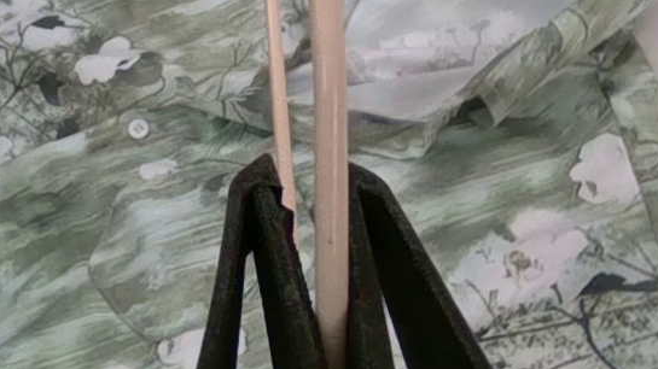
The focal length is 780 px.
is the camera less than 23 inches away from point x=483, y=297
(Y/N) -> Y
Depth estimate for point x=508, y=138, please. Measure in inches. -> Its depth is about 15.8 inches.
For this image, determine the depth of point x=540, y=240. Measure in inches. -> It's about 14.2 inches away.
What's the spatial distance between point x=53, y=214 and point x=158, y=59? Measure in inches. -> Straight line: 4.6 inches.
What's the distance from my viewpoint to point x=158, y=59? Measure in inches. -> It's roughly 18.7 inches from the lens.
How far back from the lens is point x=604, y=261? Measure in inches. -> It's 13.6 inches away.
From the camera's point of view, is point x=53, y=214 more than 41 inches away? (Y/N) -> N
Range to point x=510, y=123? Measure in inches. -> Depth: 16.0 inches.
